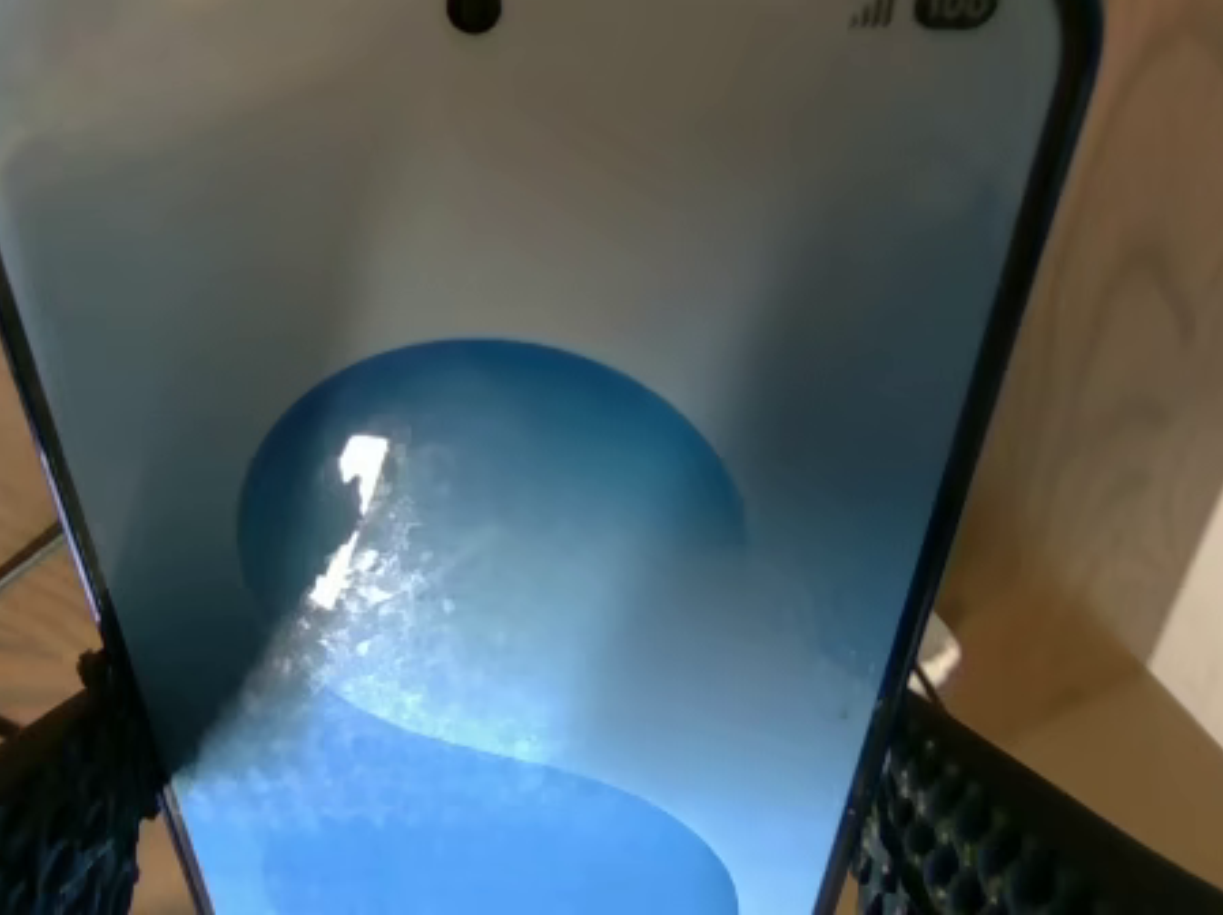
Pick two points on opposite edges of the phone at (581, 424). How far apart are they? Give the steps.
Actual span ≈ 7.7 cm
Edge pixels: (34, 424), (984, 424)
Span in pixels = 984 − 34 = 950 px
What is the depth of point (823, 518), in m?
0.073
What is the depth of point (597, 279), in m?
0.064
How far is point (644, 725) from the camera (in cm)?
8.5
